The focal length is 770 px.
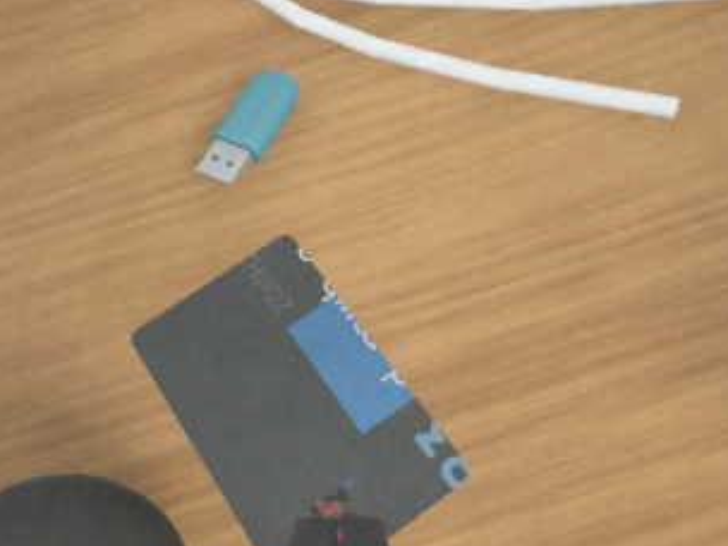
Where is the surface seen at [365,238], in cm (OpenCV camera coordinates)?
(0.0, -1.0, 22.0)

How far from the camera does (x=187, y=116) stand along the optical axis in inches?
9.66

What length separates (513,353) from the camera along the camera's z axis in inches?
7.89

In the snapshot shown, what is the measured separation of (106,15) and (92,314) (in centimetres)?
11.4

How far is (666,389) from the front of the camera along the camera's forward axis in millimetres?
193

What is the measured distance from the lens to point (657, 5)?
24.6cm

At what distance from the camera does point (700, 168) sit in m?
0.219

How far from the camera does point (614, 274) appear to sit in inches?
8.17

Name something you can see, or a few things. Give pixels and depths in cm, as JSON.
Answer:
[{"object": "USB stick", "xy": [250, 128], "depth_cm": 22.8}, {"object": "card", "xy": [295, 403], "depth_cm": 19.9}]

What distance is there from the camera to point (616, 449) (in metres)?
0.187

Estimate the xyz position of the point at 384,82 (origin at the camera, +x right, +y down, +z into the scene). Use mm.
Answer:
(6, -59, 243)

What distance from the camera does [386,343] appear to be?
0.205 metres
